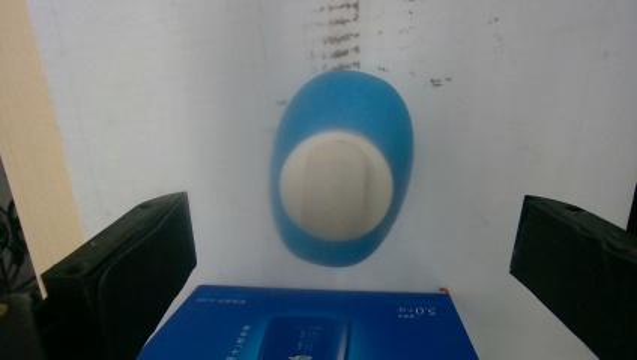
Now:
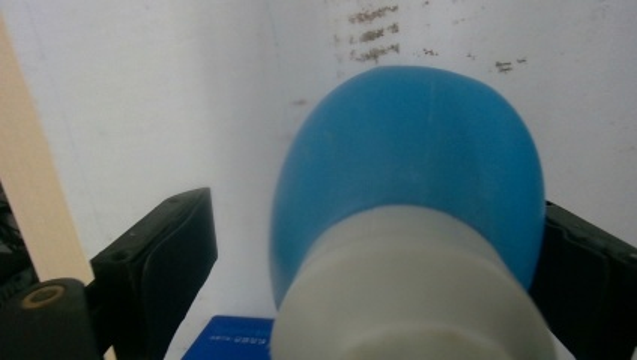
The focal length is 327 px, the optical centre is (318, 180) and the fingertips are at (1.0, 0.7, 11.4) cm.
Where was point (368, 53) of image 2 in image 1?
[336, 67]
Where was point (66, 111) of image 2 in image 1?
[79, 101]
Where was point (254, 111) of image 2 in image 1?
[244, 108]
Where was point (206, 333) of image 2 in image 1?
[193, 297]
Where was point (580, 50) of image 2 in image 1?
[488, 74]
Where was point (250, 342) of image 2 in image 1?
[232, 302]
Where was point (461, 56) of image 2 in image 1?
[405, 73]
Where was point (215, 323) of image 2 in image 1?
[200, 289]
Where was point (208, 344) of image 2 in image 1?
[194, 304]
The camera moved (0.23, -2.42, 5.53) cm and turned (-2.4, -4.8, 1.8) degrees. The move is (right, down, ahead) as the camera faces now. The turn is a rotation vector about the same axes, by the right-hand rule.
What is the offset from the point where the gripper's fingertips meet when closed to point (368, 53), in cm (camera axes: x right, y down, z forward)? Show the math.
In image 1: (336, 67)
Lens distortion: small
Without the rotation = (336, 67) rotated by (2.4, 4.8, -1.8) degrees = (360, 50)
Disparity in x = 360 - 368 = -8 px, too small to triangulate
Estimated depth ≈ 20.3 cm
Right of the camera = (x - centre x) × depth / focal length = (368 - 318) × 20.3 / 327 = 3.1 cm
Down from the camera = (y - centre y) × depth / focal length = (53 - 180) × 20.3 / 327 = -7.9 cm
From the fingertips = (right, down, depth) - fingertips = (3.1, -7.9, 20.3) - (1.0, 0.7, 11.4) = (2.1, -8.6, 8.9) cm
If I closed now, would that point be between the fingertips? no
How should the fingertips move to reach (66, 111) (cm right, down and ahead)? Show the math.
In image 1: (79, 101)
Lens distortion: small
Without the rotation = (79, 101) rotated by (2.4, 4.8, -1.8) degrees = (114, 98)
Disparity in x = 114 - 66 = 48 px
Pixels from centre = 114 - 318 = -204 px
Depth = (focal length × move right - pixels from centre × move ahead) / disparity = (327 × 0.23 - (-204) × 5.53) / 48 = (75.21 - (-1128.12)) / 48 = 1203.33 / 48 = 25.1 cm
Right of the camera ≈ -19.5 cm
Down from the camera ≈ -5.4 cm
From the fingertips = (right, down, depth) - fingertips = (-19.5, -5.4, 25.1) - (1.0, 0.7, 11.4) = (-20.5, -6.1, 13.7) cm
If I closed now, would that point be between the fingertips? no
